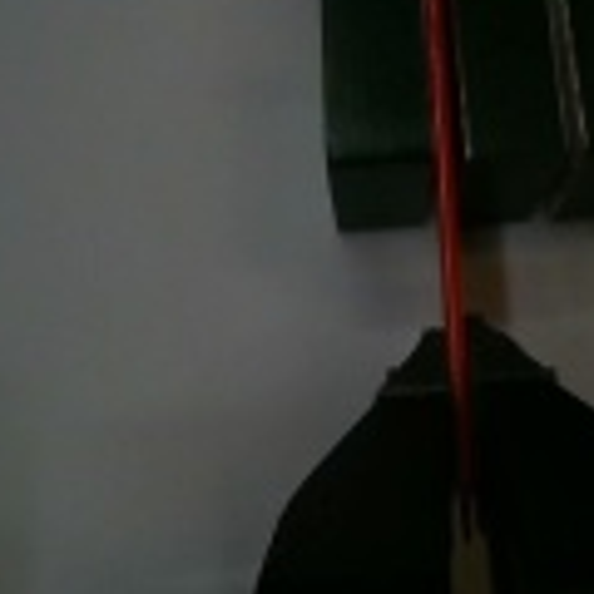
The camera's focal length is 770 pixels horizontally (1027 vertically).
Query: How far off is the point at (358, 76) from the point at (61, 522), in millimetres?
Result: 90 mm
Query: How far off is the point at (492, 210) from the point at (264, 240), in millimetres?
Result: 50 mm
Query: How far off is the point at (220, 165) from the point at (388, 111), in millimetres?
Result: 50 mm
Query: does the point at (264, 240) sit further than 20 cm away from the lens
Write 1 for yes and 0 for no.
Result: 0
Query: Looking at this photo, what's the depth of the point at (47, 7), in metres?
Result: 0.182 m
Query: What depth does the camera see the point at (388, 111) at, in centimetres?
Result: 13.6 cm
